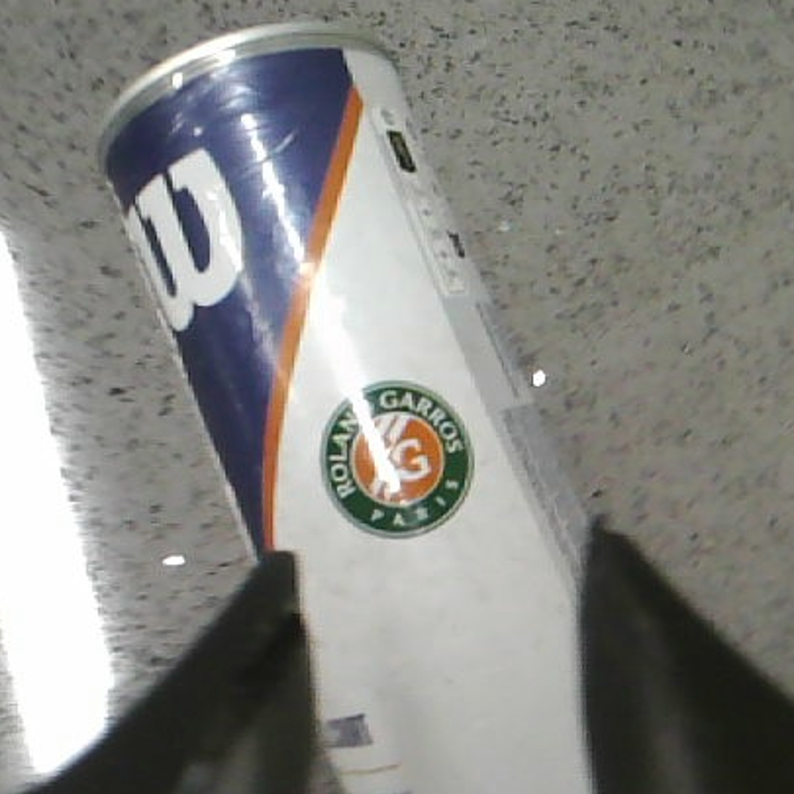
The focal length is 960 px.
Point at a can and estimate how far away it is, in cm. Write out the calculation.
Pixel: (365, 400)
Endpoints: (237, 504), (527, 391)
Size in pixels = √((527 - 237)² + (504 - 391)²) = 311 px
Actual size ≈ 5.9 cm
Depth = focal length · actual size / size in pixels = 960 · 5.9 / 311 = 18.2 cm
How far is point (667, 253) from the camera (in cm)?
28.8
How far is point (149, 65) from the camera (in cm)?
27.0
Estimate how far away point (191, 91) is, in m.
0.182
